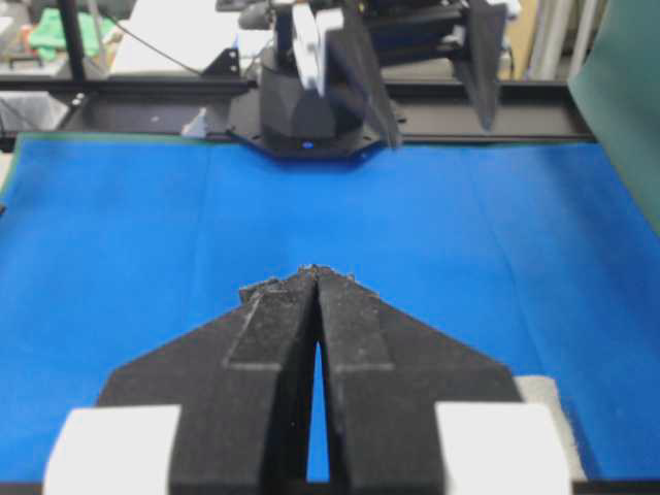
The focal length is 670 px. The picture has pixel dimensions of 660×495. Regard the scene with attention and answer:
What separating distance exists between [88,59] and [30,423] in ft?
2.10

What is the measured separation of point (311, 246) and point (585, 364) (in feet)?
0.85

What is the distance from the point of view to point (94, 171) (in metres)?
0.73

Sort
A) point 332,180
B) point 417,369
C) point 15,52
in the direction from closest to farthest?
point 417,369 < point 332,180 < point 15,52

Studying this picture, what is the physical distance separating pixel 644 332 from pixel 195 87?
63.4cm

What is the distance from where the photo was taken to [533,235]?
658mm

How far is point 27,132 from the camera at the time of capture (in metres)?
0.80

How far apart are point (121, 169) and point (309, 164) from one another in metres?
0.21

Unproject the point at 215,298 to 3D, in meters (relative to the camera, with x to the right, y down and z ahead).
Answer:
(-0.094, 0.035, 0.570)

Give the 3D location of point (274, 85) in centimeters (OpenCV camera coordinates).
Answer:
(-5.7, -19.4, 75.4)

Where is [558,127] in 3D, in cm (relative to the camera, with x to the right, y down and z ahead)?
(29.6, -16.5, 85.2)

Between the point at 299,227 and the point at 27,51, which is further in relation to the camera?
the point at 27,51

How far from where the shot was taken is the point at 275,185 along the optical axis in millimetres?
720

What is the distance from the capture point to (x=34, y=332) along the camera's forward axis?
53.1 cm

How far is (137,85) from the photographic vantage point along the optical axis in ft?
2.96

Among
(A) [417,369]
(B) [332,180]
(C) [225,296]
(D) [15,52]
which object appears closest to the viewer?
(A) [417,369]

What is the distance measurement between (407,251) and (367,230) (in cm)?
4.9

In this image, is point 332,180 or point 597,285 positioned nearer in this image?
point 597,285

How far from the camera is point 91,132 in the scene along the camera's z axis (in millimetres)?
803

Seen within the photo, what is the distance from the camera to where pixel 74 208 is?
0.67m

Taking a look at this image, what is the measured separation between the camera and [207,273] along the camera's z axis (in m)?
0.60

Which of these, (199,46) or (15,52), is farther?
(15,52)

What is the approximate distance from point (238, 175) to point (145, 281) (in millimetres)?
194
